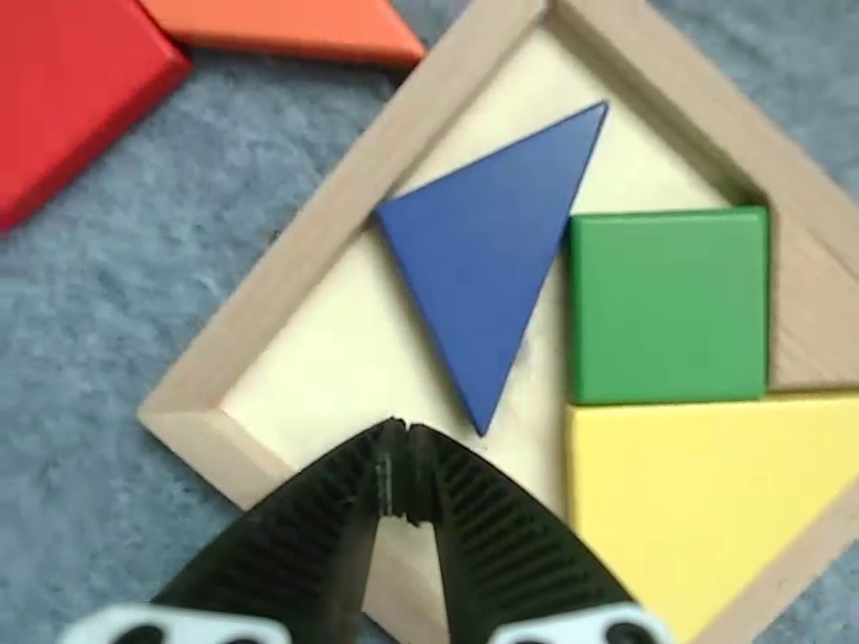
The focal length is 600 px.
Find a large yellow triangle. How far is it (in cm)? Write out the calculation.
Location: (693, 493)
Edges: (712, 404), (722, 608)
Size in the image = √((722 - 712)² + (608 - 404)²) = 204 px
True size ≈ 4.0 cm
Depth = focal length · true size / size in the image = 600 · 4.0 / 204 = 11.8 cm
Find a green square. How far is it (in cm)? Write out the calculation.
Location: (669, 285)
Edges: (575, 305), (767, 305)
Size in the image = 767 - 575 = 192 px
True size ≈ 3.5 cm
Depth = focal length · true size / size in the image = 600 · 3.5 / 192 = 10.9 cm
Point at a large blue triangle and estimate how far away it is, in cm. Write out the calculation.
Location: (475, 235)
Edges: (380, 205), (547, 270)
Size in the image = √((547 - 380)² + (270 - 205)²) = 179 px
True size ≈ 3.3 cm
Depth = focal length · true size / size in the image = 600 · 3.3 / 179 = 11.1 cm
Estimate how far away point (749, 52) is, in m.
0.11
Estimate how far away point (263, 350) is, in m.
0.12
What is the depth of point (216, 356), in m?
0.12
